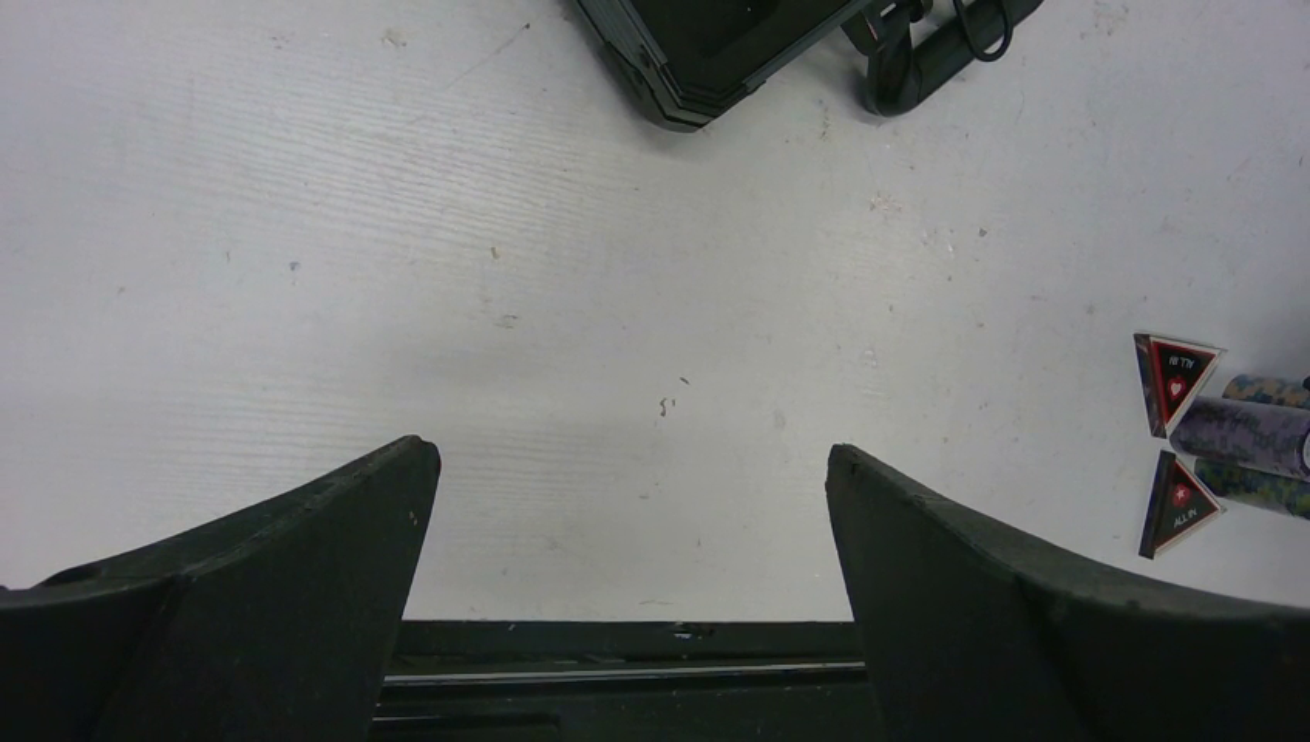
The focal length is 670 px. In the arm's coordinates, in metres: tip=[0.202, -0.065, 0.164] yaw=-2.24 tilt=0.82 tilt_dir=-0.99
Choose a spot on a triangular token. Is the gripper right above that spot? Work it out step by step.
Triangular token: at (1176, 364)
Spot straight below the gripper: (530, 376)
Offset right in the picture ≈ 0.396 m
Offset up in the picture ≈ -0.003 m
Picture right, in the arm's axes = (cos(yaw), sin(yaw)) = (cos(-2.24), sin(-2.24)) = (-0.620, -0.784)
Picture up, in the arm's axes = (-sin(yaw), cos(yaw)) = (0.784, -0.620)
Move = offset right * picture right + offset up * picture up = 0.396 * (-0.620, -0.784) + (-0.003) * (0.784, -0.620) = (-0.248, -0.309) m
Goal = tip + move = (0.202, -0.065) + (-0.248, -0.309) = (-0.046, -0.374) m
Distance to move = sqrt((-0.248)^2 + (-0.309)^2) = 0.396 m
Lined up (within 0.02 m)? 0.396 >= 0.02, so no
